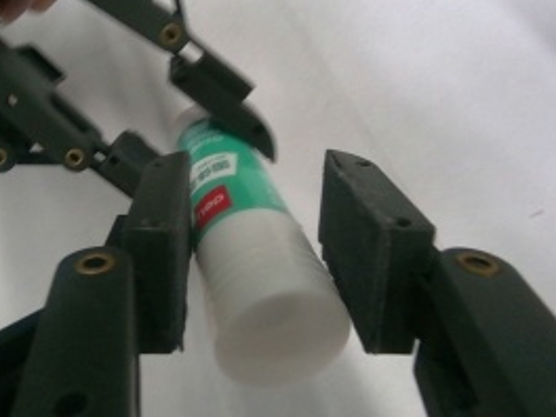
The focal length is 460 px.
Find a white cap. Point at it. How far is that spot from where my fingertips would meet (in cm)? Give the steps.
Where the fingertips would meet: at (251, 198), depth ≈ 11.2 cm
White cap: at (272, 300), depth ≈ 7.4 cm
Ahead = object depth - fingertip depth = 7.4 - 11.2 = -3.8 cm
Right of the fingertips ≈ 0.0 cm
Down from the fingertips ≈ 1.4 cm
Distance = √(ahead² + right² + down²) = √((-3.8)² + 0.0² + 1.4²) = 4.0 cm
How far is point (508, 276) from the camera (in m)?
0.065
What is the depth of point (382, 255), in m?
0.070
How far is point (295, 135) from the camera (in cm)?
19.2
